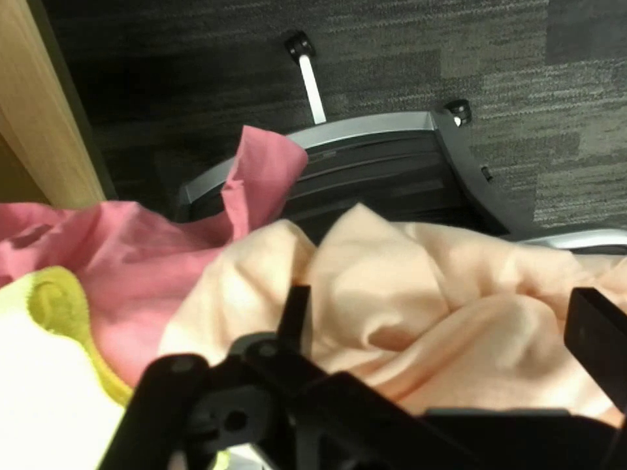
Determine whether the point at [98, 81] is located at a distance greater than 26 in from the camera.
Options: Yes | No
Yes

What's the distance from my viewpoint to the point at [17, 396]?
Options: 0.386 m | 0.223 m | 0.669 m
0.223 m

